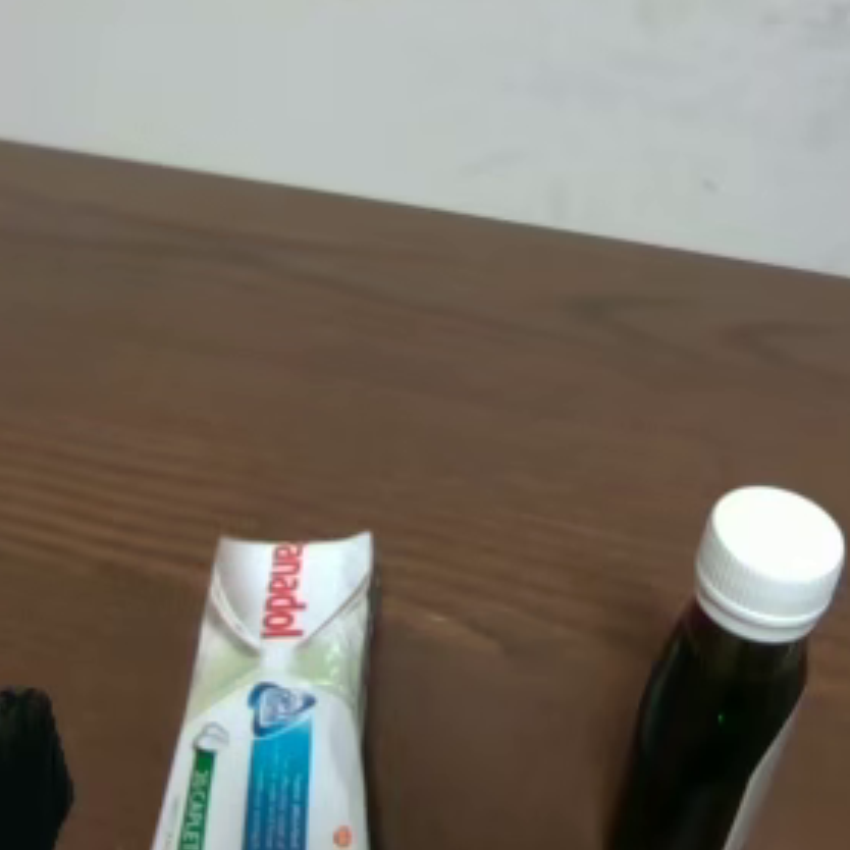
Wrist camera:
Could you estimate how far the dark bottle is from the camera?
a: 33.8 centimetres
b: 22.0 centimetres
b
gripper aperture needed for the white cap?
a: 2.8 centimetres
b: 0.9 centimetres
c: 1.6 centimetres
a
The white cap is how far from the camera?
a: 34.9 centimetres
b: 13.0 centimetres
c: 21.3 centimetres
c
